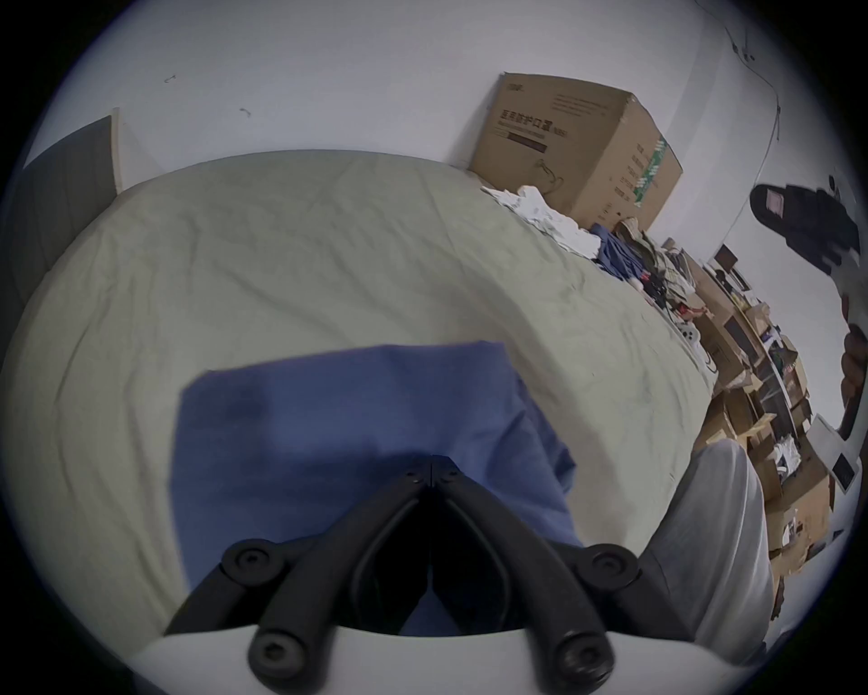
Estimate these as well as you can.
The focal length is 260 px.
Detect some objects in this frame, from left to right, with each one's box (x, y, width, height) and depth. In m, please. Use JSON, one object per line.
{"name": "white cloth", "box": [482, 186, 119, 74], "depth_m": 0.612}
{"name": "dark blue garment", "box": [590, 223, 56, 57], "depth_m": 0.584}

